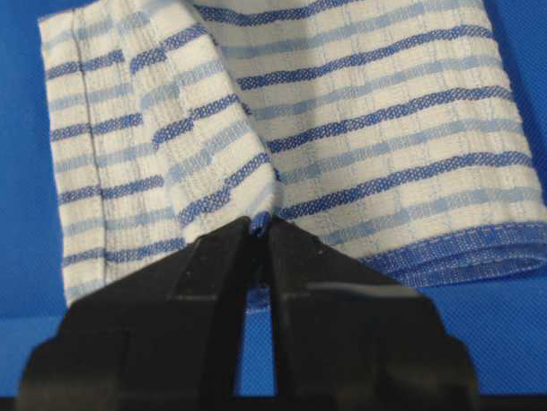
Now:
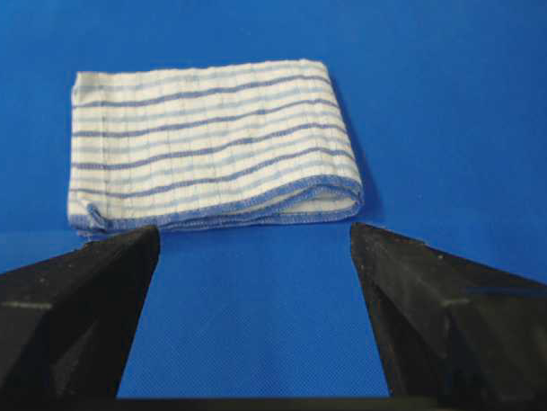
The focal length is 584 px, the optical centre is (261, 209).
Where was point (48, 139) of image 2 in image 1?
[16, 138]
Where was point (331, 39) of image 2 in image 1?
out of view
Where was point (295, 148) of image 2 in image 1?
[429, 154]
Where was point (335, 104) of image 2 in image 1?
[489, 31]
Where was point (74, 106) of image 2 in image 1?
[44, 77]
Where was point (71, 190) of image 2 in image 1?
[65, 256]
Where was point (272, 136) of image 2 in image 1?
[382, 118]
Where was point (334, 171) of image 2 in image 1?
[506, 211]
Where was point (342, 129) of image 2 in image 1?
[507, 90]
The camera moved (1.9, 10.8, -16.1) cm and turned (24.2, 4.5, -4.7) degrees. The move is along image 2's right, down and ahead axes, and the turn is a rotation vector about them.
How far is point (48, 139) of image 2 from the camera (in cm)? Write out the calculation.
Same point in image 1: (16, 138)
Lens distortion: small
Corrected for the turn = (16, 138) rotated by (-24.2, -4.5, 4.7) degrees = (-53, 368)
Shift in y = 368 − 139 = 229 px
Pixels from centre = 368 − 209 = 159 px
Depth = (focal length × move down − pixels from centre × move ahead) / shift = (584 × 10.8 − 159 × (-16.1)) / 229 = (6307.2 − (-2559.9)) / 229 = 8867.1 / 229 = 38.7 cm
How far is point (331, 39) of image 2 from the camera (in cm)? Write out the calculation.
Same point in image 1: out of view, so can't triangulate
Depth ≈ 45.5 cm
